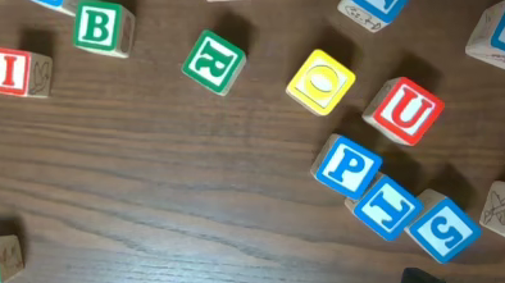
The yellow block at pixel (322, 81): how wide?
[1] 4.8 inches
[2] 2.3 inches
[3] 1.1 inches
3
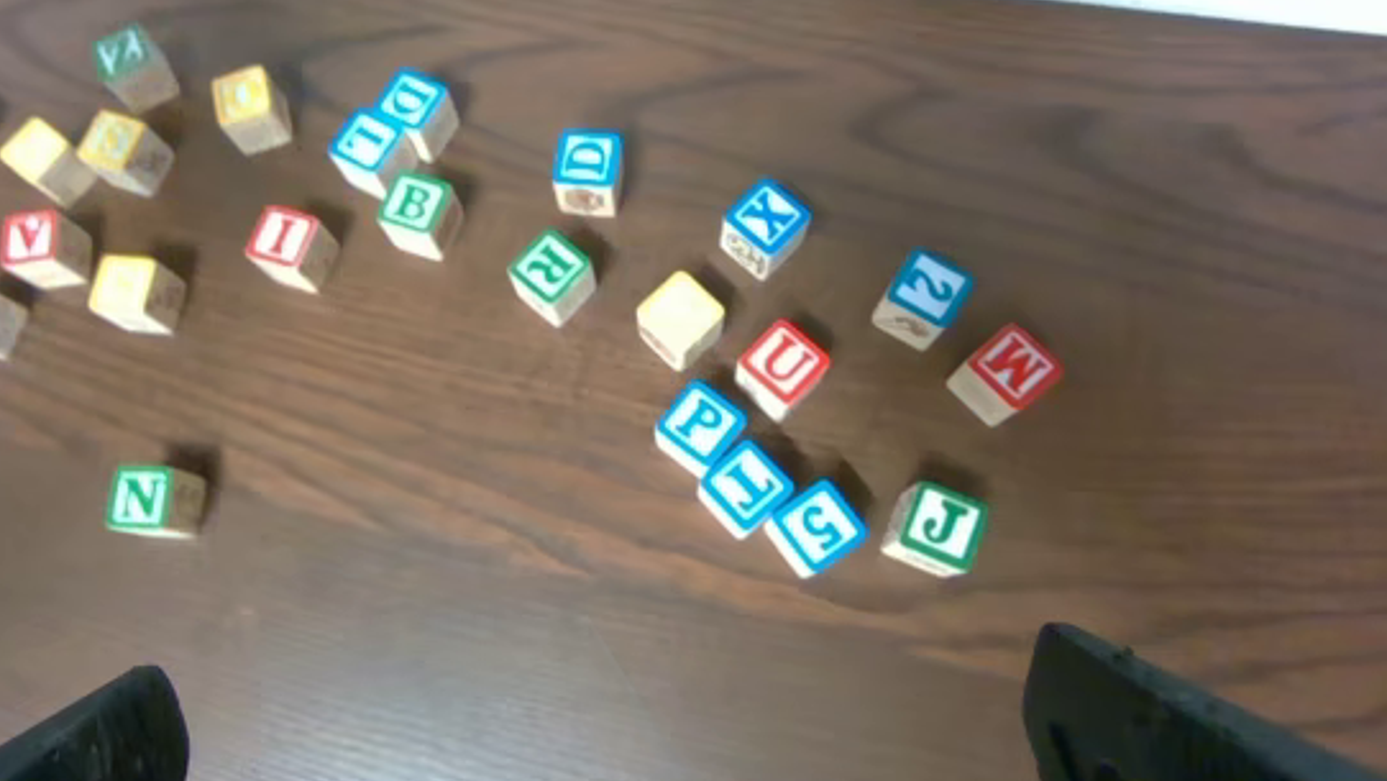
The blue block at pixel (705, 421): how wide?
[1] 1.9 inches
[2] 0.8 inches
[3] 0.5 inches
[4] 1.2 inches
4
